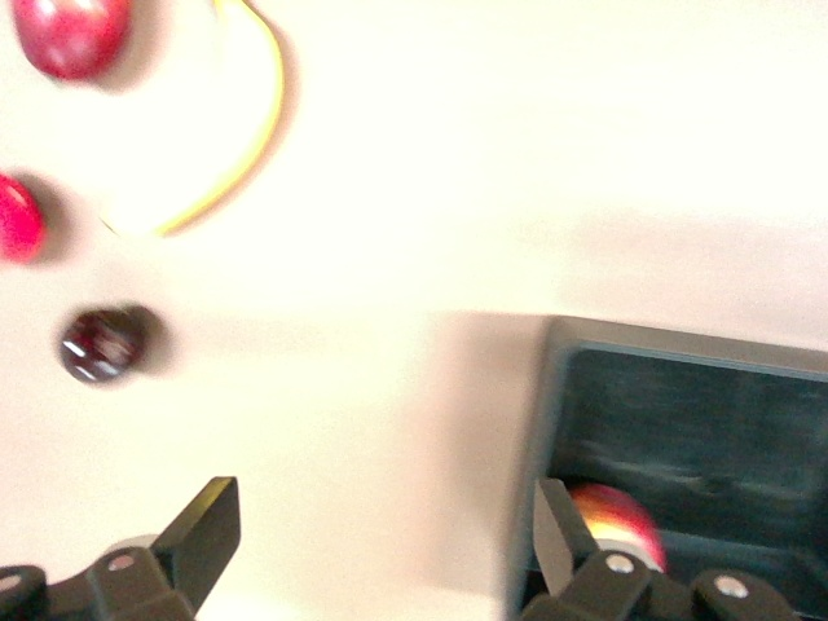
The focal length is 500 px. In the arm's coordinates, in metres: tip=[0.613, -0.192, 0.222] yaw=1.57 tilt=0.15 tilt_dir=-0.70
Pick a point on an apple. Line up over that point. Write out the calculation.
Apple: pixel (21, 219)
Going straight down, the gripper lands at: (433, 337)
Gap right in the picture ≈ -0.295 m
Gap up in the picture ≈ 0.096 m
Picture right, in the arm's axes = (cos(yaw), sin(yaw)) = (cos(1.57), sin(1.57)) = (0.001, 1.000)
Picture up, in the arm's axes = (-sin(yaw), cos(yaw)) = (-1.000, 0.001)
Move = gap right * picture right + gap up * picture up = -0.295 * (0.001, 1.000) + 0.096 * (-1.000, 0.001) = (-0.096, -0.295) m
Goal = tip + move = (0.613, -0.192) + (-0.096, -0.295) = (0.517, -0.487) m
Length of the move = sqrt((-0.096)^2 + (-0.295)^2) = 0.310 m
Lined up already (within 0.02 m)? 0.310 >= 0.02, so no
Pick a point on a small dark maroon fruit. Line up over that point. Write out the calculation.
Small dark maroon fruit: pixel (105, 342)
Going straight down, the gripper lands at: (433, 337)
Gap right in the picture ≈ -0.238 m
Gap up in the picture ≈ 0.007 m
Picture right, in the arm's axes = (cos(yaw), sin(yaw)) = (cos(1.57), sin(1.57)) = (0.001, 1.000)
Picture up, in the arm's axes = (-sin(yaw), cos(yaw)) = (-1.000, 0.001)
Move = gap right * picture right + gap up * picture up = -0.238 * (0.001, 1.000) + 0.007 * (-1.000, 0.001) = (-0.007, -0.238) m
Goal = tip + move = (0.613, -0.192) + (-0.007, -0.238) = (0.606, -0.430) m
Length of the move = sqrt((-0.007)^2 + (-0.238)^2) = 0.238 m
Lined up already (within 0.02 m)? 0.238 >= 0.02, so no
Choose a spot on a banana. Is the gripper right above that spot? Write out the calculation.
Banana: pixel (246, 106)
Going straight down, the gripper lands at: (433, 337)
Gap right in the picture ≈ -0.129 m
Gap up in the picture ≈ 0.170 m
Picture right, in the arm's axes = (cos(yaw), sin(yaw)) = (cos(1.57), sin(1.57)) = (0.001, 1.000)
Picture up, in the arm's axes = (-sin(yaw), cos(yaw)) = (-1.000, 0.001)
Move = gap right * picture right + gap up * picture up = -0.129 * (0.001, 1.000) + 0.170 * (-1.000, 0.001) = (-0.170, -0.129) m
Goal = tip + move = (0.613, -0.192) + (-0.170, -0.129) = (0.443, -0.321) m
Length of the move = sqrt((-0.170)^2 + (-0.129)^2) = 0.213 m
Lined up (within 0.02 m)? 0.213 >= 0.02, so no
